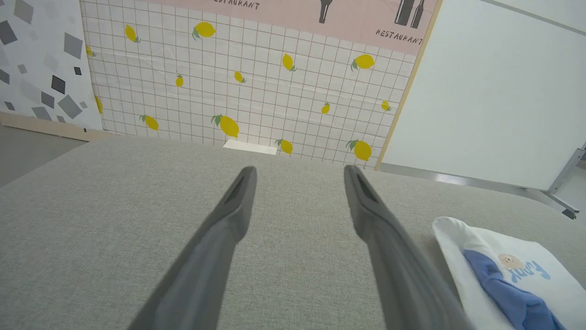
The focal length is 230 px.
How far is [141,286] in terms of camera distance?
0.21m

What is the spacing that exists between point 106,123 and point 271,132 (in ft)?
2.48

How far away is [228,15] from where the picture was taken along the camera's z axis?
2.570 ft

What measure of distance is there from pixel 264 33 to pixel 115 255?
803 mm

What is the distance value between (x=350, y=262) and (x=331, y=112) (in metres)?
0.74

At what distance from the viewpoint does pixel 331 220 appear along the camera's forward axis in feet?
1.06

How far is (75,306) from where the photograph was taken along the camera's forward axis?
181 mm

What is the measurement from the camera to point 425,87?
3.378 feet

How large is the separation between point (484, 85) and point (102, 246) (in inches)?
55.71

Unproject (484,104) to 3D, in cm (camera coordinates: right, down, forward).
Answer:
(93.1, -25.5, 105.7)

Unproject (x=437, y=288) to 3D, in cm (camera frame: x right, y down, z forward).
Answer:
(4.1, 3.7, 6.1)

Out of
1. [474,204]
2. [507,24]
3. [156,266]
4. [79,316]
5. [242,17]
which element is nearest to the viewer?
[79,316]

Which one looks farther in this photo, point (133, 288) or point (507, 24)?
point (507, 24)

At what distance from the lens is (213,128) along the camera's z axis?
0.99 m

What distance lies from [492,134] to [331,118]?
88.7cm

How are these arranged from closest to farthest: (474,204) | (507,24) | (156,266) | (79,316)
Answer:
(79,316) → (156,266) → (474,204) → (507,24)

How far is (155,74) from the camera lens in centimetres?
89.0

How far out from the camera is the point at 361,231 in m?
0.10

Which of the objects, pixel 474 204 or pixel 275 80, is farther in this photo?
pixel 275 80

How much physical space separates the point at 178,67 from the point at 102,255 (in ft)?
2.72

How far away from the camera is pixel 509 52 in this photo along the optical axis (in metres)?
0.95

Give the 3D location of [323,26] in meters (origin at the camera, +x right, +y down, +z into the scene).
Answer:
(0.114, -0.462, 0.791)

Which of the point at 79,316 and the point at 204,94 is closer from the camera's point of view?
the point at 79,316
